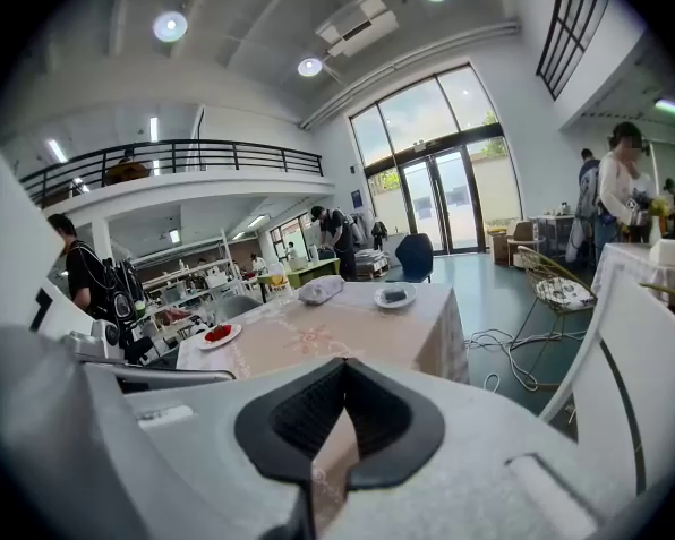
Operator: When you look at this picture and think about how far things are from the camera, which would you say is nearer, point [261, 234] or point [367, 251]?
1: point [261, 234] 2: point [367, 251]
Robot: 2
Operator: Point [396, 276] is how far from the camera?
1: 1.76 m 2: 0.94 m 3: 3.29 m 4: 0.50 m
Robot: 1
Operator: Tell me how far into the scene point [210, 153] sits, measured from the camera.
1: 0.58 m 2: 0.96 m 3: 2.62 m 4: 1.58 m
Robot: 3
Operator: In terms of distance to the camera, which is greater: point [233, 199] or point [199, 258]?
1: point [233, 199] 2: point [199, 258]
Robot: 2
